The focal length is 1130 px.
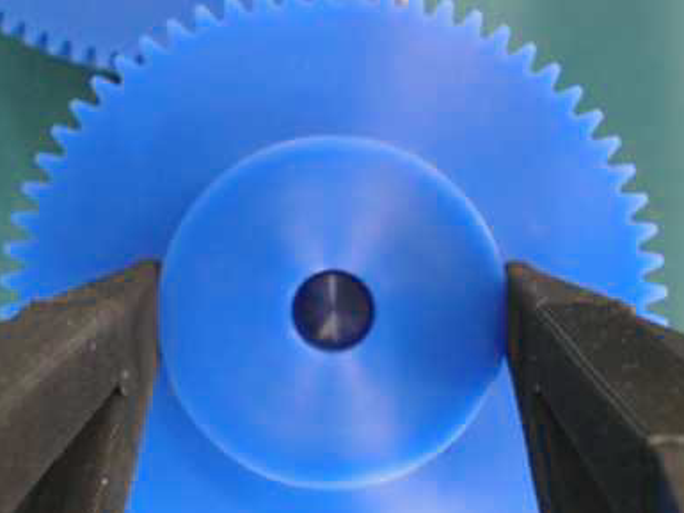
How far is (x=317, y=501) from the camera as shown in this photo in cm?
16.8

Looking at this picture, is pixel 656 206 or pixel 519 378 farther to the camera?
pixel 656 206

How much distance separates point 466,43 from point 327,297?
0.04m

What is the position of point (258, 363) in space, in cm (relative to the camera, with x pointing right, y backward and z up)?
(-1.2, -15.9, -1.5)

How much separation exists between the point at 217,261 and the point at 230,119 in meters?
0.02

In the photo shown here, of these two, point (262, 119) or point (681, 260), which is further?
point (681, 260)

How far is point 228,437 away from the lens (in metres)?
0.16

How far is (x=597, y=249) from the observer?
0.552 feet

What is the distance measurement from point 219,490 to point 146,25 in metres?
0.08

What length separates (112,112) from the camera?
16.7 centimetres

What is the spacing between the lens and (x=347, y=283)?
0.16 metres

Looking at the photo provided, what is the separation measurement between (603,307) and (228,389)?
0.05m

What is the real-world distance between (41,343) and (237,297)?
0.04 meters

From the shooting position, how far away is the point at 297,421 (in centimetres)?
16.0

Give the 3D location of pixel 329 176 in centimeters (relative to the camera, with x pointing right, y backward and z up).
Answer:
(-0.2, -15.7, 1.1)

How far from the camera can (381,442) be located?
16.0 centimetres

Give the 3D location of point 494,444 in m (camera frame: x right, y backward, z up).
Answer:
(0.022, -0.166, -0.028)

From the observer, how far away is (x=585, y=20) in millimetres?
237

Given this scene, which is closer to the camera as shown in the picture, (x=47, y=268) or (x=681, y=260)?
(x=47, y=268)

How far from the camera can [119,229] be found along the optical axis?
0.555 ft

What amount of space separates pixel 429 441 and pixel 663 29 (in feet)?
0.39
